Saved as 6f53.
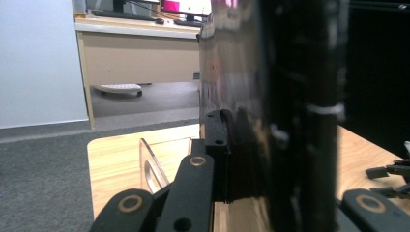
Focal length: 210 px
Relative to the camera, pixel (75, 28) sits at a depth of 1.19 meters.
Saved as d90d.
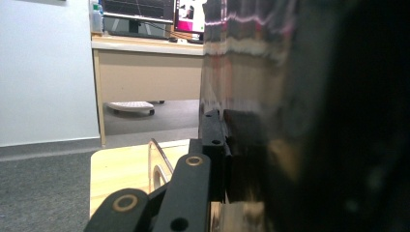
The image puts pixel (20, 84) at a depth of 1.15 meters.
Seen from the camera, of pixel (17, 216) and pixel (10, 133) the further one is pixel (10, 133).
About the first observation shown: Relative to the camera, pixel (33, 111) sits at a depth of 1.30 meters.
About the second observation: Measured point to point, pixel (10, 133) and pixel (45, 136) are 0.16 meters apart.
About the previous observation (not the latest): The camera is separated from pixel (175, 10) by 1.74 meters.
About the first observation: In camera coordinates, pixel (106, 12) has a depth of 1.47 meters.
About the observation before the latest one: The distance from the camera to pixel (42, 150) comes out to 1.25 meters.
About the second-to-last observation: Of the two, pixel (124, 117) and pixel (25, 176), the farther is pixel (124, 117).
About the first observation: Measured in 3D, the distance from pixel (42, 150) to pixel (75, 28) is 0.75 meters.
